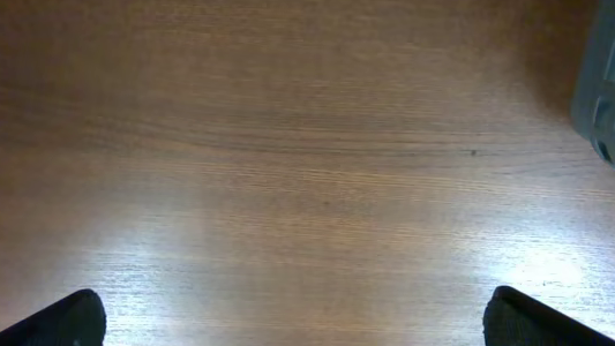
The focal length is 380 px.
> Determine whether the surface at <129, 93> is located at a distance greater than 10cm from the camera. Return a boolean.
True
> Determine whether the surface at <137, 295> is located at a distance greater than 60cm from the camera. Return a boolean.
False
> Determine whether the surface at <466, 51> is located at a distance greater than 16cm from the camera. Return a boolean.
True
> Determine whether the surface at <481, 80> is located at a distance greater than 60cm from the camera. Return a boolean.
False
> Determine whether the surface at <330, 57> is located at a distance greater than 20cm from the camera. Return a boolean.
True
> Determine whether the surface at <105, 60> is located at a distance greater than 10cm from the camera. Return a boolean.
True
